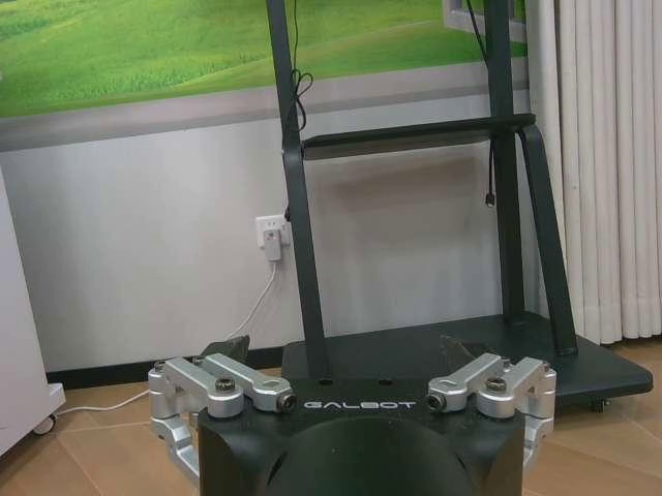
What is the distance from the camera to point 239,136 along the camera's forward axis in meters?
1.09

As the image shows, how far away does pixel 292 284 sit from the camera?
1.14m

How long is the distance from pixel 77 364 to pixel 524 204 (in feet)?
4.41

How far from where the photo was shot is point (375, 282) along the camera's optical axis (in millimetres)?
1150

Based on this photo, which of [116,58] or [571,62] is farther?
[116,58]

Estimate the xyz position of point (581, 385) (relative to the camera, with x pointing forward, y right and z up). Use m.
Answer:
(0.732, 0.466, -0.246)

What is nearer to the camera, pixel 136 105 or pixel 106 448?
pixel 106 448

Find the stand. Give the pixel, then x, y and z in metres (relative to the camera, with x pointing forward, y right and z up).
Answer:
(398, 352), at (0.964, 0.173, -0.243)

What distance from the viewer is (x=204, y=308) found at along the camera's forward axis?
3.780 feet

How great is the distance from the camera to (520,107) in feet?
3.56

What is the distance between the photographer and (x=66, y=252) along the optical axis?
1123 mm

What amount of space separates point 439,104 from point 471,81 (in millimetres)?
106

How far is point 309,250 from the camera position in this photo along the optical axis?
83.5 cm

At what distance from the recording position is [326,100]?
1082mm

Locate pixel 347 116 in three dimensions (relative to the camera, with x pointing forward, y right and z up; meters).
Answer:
(1.089, 0.056, 0.363)

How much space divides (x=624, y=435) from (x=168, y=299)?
108.6 cm

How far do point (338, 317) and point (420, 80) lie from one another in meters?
0.69

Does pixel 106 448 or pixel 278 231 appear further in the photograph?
pixel 278 231
